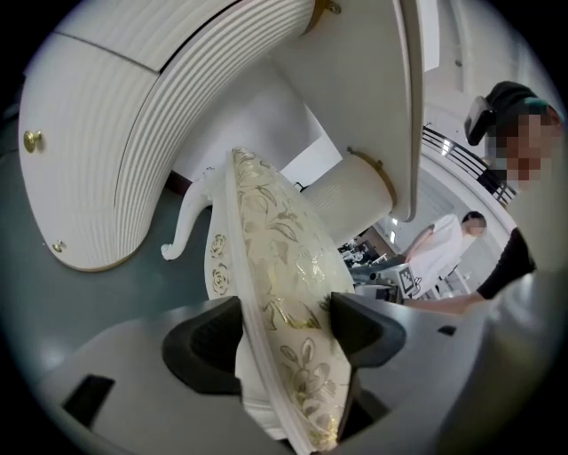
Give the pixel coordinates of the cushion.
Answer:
[276,259]

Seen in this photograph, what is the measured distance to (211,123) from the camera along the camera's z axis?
0.560 metres

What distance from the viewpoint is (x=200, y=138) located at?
0.590 meters

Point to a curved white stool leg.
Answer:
[187, 223]

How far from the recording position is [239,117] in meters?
0.585

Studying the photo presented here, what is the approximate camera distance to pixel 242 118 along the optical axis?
0.594 meters

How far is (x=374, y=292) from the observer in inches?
8.52

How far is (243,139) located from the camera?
0.686 metres

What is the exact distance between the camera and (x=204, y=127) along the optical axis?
55.9 cm

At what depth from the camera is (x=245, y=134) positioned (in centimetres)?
66.6
